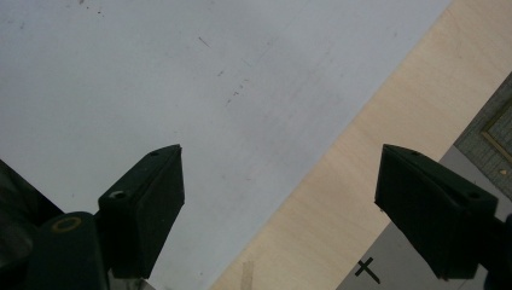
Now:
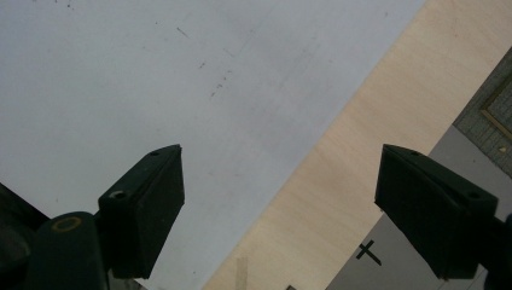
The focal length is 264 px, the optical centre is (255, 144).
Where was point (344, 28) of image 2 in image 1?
[356, 45]
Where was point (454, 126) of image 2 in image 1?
[455, 146]
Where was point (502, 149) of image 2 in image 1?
[503, 171]
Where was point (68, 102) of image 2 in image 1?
[91, 101]
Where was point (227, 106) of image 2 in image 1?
[242, 113]
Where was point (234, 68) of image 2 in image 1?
[251, 77]
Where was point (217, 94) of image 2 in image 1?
[233, 101]
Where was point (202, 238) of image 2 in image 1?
[211, 240]
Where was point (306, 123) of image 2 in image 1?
[316, 133]
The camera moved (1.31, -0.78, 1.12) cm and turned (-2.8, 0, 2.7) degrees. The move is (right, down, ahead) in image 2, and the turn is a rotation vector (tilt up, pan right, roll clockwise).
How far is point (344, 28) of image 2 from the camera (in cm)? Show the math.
Same point in image 1: (356, 45)
Lens distortion: small
With the camera's turn undone = (356, 45) rotated by (2.8, 0, -2.7) degrees = (353, 25)
Parallax in x = 353 - 344 = 9 px, too small to triangulate
Depth by eye ≈ 27.6 cm
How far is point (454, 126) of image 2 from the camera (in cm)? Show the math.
Same point in image 1: (455, 146)
Lens distortion: small
With the camera's turn undone = (455, 146) rotated by (2.8, 0, -2.7) degrees = (455, 124)
Parallax in y = 124 - 126 = -2 px, too small to triangulate
Depth by eye ≈ 99.2 cm
